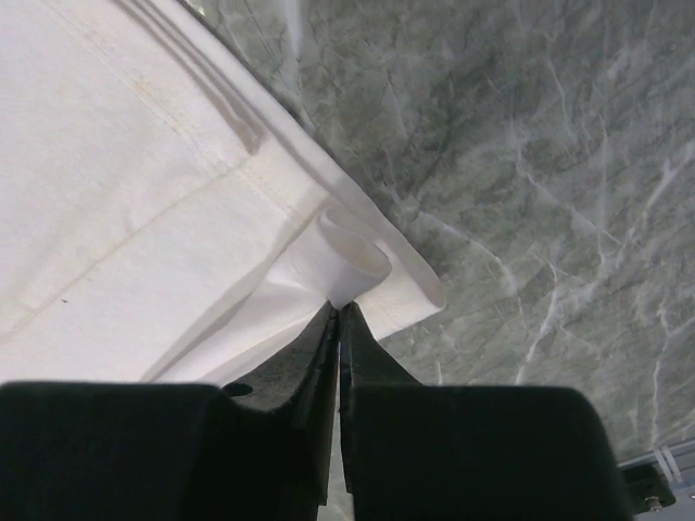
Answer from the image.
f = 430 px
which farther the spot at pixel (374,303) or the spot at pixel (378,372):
spot at pixel (374,303)
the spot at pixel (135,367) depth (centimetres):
21.2
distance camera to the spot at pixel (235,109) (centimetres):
13.3
